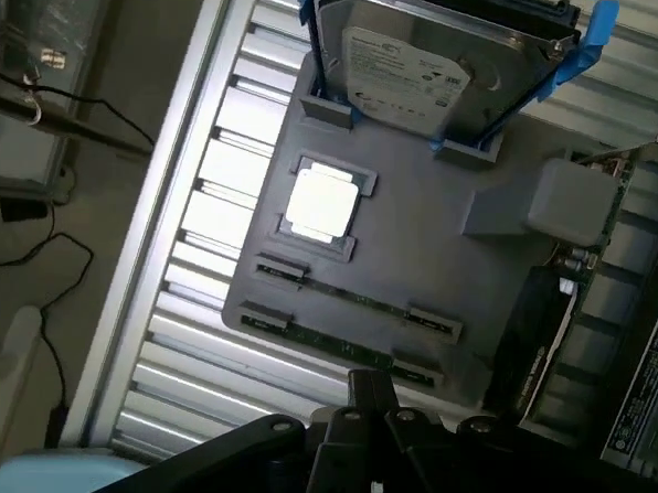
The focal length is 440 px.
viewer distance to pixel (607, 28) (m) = 0.141
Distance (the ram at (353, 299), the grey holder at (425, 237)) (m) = 0.066
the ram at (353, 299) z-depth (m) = 0.306
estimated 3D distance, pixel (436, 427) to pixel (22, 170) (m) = 1.229
